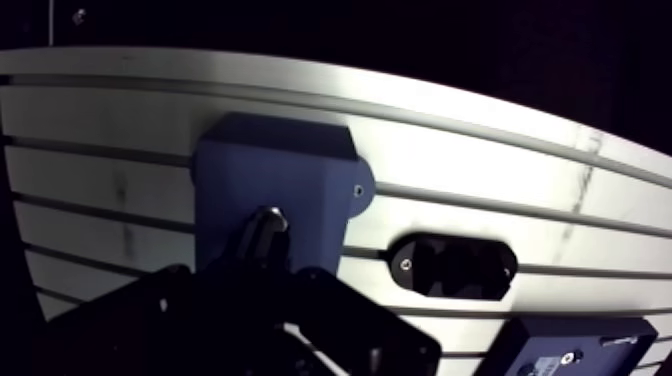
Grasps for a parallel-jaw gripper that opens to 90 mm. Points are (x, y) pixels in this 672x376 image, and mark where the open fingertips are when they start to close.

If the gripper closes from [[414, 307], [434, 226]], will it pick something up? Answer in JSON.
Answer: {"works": true}

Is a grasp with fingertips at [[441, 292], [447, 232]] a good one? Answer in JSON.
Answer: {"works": true}

